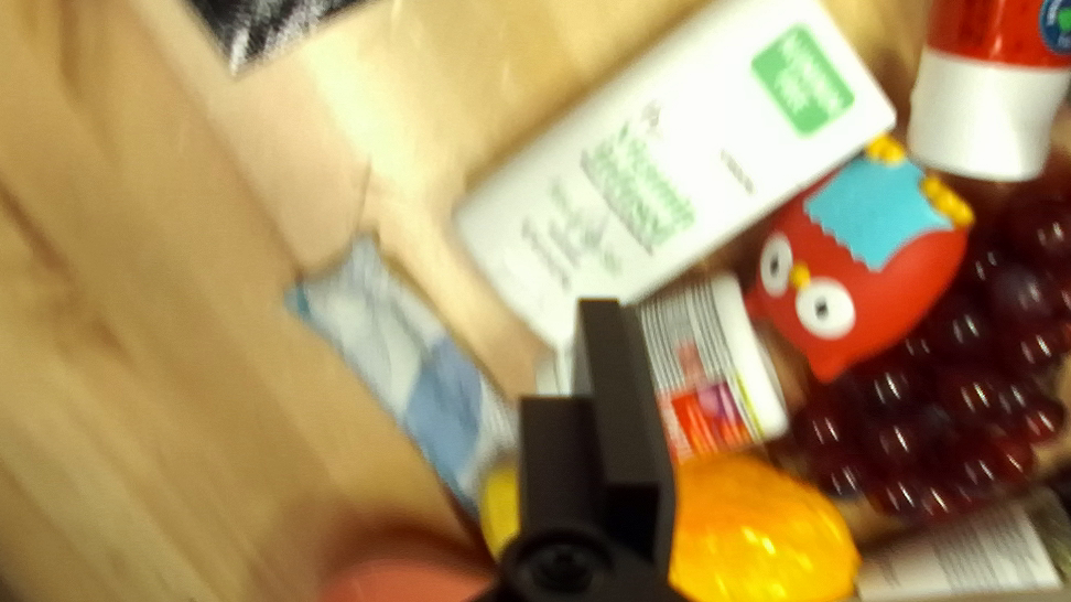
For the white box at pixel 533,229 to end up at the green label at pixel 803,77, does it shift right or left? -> right
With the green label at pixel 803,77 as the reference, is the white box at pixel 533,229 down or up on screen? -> down
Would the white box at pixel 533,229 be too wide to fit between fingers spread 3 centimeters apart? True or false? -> true
